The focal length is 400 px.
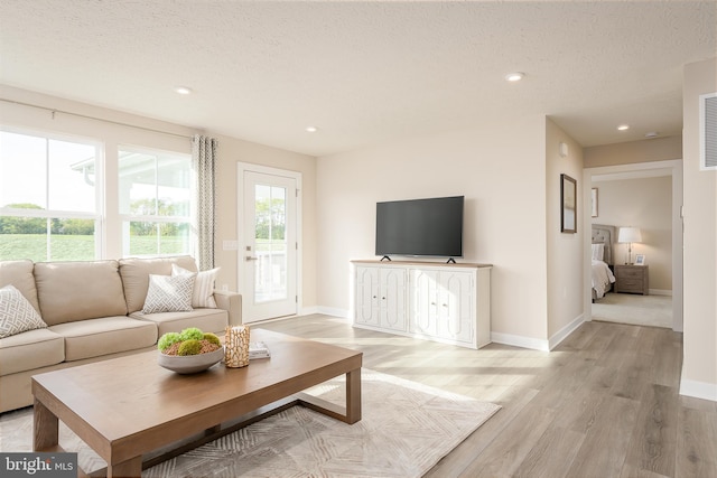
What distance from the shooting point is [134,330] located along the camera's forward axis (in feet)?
10.1

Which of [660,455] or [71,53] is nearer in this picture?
[660,455]

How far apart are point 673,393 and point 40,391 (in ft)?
13.0

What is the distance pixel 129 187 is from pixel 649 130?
5870 millimetres

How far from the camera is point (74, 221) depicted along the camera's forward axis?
380cm

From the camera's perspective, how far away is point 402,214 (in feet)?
16.6

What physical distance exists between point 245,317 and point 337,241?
1.71 meters

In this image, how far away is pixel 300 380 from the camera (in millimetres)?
2041

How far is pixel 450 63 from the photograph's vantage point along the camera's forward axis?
2.90 metres

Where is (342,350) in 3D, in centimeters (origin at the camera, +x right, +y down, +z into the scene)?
(-10, 70, 248)

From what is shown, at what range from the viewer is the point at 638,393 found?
2.90 m

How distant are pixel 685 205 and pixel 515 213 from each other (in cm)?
151

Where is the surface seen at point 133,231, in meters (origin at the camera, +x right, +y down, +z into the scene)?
(-2.40, -0.08, 4.23)

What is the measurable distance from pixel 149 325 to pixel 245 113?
88.9 inches

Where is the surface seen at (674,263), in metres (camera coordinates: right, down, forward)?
(3.90, 0.30, 4.88)

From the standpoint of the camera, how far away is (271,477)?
6.18ft

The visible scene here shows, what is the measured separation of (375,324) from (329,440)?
9.21ft

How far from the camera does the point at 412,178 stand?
16.7ft

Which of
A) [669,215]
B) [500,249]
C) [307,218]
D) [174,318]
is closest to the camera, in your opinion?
[174,318]

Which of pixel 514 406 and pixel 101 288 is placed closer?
pixel 514 406

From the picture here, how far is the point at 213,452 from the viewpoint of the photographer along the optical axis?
6.87 ft

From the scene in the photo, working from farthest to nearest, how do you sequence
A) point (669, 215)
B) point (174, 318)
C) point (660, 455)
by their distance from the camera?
point (669, 215), point (174, 318), point (660, 455)

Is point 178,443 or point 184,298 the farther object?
point 184,298
